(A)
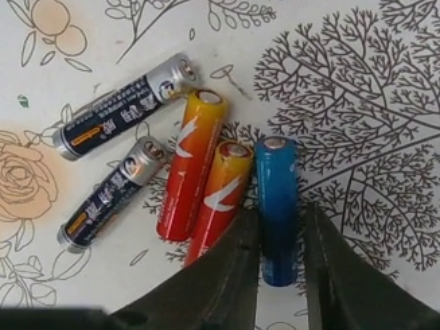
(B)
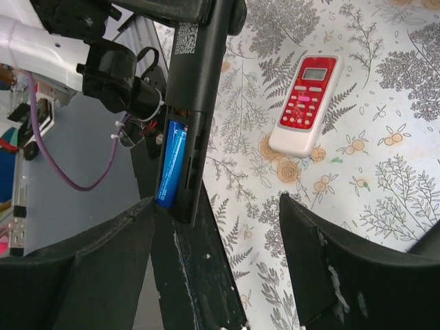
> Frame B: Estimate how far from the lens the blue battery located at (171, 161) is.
Around 139 millimeters.
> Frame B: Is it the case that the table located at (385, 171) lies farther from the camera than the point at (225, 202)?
no
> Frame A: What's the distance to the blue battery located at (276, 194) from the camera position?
I'd say 138 millimeters.
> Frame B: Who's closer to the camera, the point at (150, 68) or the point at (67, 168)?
The point at (150, 68) is closest.
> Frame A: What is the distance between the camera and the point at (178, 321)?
Somewhere near 76 millimeters.
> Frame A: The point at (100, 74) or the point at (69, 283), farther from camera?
I think the point at (69, 283).
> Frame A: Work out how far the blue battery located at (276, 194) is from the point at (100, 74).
Roughly 56 millimeters in a straight line.
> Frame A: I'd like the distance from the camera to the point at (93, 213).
Maybe 152 millimeters.
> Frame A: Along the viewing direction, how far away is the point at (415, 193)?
Depth: 140 millimeters.
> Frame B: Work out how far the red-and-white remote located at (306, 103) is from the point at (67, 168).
544 millimeters or so.
